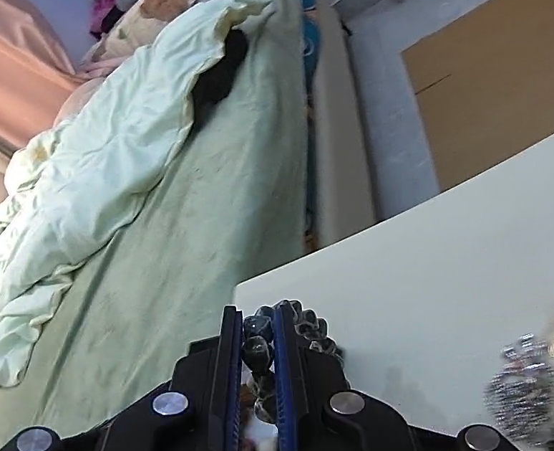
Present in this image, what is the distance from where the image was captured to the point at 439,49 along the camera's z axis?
115.9 cm

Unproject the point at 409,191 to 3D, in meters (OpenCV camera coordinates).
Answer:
(0.305, -0.076, 0.985)

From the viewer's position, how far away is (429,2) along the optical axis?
1.330 m

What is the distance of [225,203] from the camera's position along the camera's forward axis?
573 millimetres

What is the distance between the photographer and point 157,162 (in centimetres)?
76.1

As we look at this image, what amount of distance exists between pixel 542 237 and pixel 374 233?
0.141 metres

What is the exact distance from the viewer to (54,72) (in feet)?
5.759

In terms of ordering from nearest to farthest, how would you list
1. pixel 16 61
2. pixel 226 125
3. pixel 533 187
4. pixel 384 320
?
pixel 533 187
pixel 384 320
pixel 226 125
pixel 16 61

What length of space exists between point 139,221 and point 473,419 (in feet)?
2.150

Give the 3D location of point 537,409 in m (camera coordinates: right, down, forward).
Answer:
(0.138, 0.098, 0.188)

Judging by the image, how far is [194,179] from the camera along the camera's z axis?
684mm

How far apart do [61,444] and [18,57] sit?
2226 millimetres

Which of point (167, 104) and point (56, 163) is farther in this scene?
point (56, 163)

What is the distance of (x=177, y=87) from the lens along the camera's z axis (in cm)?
79.0

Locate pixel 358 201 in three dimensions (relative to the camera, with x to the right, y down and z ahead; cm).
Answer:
(15.6, -4.4, 82.7)

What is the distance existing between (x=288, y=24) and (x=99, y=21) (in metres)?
1.734

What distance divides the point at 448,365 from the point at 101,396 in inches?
17.37

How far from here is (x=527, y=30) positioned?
0.931 m

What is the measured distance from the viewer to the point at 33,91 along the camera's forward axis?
1.922m

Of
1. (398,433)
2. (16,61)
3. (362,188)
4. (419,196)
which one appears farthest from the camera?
(16,61)

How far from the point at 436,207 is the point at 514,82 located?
795 mm

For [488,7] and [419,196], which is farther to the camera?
[488,7]

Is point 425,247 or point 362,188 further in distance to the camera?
point 362,188
